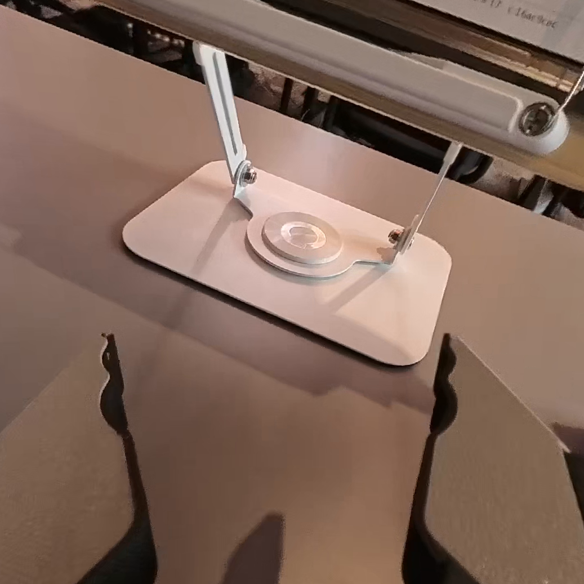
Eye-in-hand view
The surface at <510, 384> is at a depth of 29.6 centimeters.
Looking through the camera, the surface at <343, 120> is about 160.2 centimeters away.
From the lens, the surface at <535, 129> is about 18.9 centimeters away.
Looking through the camera, the surface at <317, 450> is about 22.5 centimeters away.
Of the two, the surface at <14, 580> and the surface at <448, 45>, the one nearest the camera is the surface at <14, 580>.
